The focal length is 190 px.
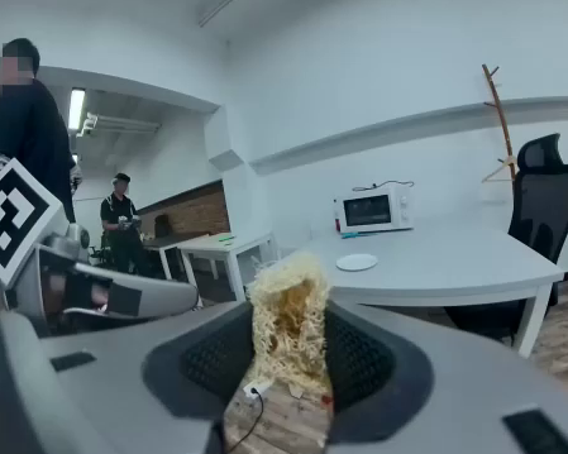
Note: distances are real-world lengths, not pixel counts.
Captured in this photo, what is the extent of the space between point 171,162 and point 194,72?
1.75 meters

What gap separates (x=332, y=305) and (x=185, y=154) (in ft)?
10.30

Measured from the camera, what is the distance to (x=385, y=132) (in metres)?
1.31

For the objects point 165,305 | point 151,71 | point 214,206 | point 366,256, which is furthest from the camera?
point 214,206

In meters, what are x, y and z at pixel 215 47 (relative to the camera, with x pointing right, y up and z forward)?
(-0.836, 2.137, 1.653)

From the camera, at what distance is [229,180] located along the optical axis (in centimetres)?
204.9

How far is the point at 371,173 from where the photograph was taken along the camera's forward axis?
4.734 ft

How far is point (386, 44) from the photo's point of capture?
1.01 m

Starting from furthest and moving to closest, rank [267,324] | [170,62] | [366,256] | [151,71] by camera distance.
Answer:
[170,62] > [151,71] > [366,256] > [267,324]

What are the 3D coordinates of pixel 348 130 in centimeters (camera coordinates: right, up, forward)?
(51.3, 75.4, 134.9)

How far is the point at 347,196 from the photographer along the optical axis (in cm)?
110.9

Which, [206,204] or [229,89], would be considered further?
[206,204]

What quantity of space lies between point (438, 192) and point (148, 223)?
5.08 m

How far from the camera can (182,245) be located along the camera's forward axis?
1815 mm

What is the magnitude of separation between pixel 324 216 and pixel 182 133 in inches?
99.53

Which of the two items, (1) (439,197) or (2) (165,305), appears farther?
(1) (439,197)

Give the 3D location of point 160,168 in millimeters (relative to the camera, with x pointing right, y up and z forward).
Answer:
(-2318, 1048, 3088)

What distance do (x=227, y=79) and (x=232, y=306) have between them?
8.359 ft

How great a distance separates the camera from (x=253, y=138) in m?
1.81

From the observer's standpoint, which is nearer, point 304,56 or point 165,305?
point 165,305

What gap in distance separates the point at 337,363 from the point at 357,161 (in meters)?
1.64

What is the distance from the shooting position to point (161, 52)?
1.19 m

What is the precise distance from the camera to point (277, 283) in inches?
3.96
